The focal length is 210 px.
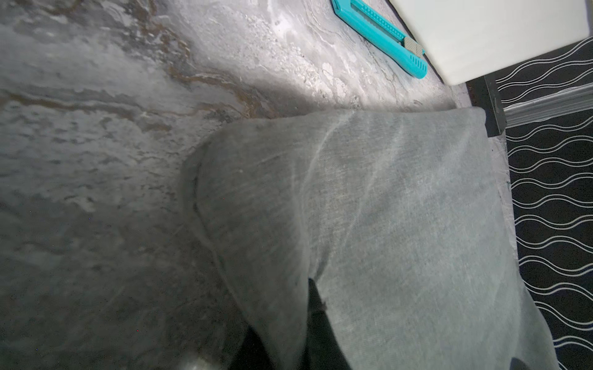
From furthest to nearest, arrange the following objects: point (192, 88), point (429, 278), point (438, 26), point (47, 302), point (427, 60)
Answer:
point (427, 60)
point (438, 26)
point (429, 278)
point (192, 88)
point (47, 302)

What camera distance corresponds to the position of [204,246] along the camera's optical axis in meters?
0.096

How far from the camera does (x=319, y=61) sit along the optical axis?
15.4 centimetres

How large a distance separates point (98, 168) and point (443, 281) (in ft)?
0.670

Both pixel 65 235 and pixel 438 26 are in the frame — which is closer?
pixel 65 235

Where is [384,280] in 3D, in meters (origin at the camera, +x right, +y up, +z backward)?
(0.052, -0.054, -0.117)

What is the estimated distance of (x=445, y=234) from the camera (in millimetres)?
163

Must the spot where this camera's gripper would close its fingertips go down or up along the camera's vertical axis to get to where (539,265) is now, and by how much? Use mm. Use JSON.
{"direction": "down", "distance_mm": 129}

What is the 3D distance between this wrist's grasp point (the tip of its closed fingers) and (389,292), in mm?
60

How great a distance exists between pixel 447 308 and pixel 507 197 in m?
0.493

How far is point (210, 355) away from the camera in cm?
9.3

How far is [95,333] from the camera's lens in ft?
0.240

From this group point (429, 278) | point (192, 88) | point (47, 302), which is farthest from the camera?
point (429, 278)

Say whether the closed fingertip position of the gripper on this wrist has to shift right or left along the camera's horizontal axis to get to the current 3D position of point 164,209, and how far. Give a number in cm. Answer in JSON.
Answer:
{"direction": "left", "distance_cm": 5.5}

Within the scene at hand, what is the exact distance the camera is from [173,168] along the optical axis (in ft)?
0.303

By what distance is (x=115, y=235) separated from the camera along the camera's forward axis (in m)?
0.079

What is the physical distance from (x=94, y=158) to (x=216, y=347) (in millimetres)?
91

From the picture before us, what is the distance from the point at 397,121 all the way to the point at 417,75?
91 mm

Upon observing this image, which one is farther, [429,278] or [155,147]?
[429,278]

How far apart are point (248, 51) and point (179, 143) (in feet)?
0.218

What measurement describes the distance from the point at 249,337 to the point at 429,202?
157 millimetres

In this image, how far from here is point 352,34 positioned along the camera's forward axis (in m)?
0.183

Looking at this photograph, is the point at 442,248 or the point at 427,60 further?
the point at 427,60

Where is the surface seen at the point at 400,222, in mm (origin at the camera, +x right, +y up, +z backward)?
(68, -26, -132)

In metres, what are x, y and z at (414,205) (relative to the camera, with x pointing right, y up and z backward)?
(0.085, -0.018, -0.147)

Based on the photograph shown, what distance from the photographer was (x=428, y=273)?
0.451 ft

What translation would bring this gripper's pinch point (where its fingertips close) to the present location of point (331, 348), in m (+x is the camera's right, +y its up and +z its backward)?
(0.011, 0.004, 0.035)
